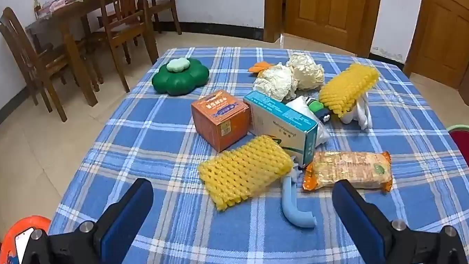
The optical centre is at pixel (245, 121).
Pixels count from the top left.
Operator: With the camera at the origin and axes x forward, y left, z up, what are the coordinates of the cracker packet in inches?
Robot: (7.5, -4.1, -2.1)
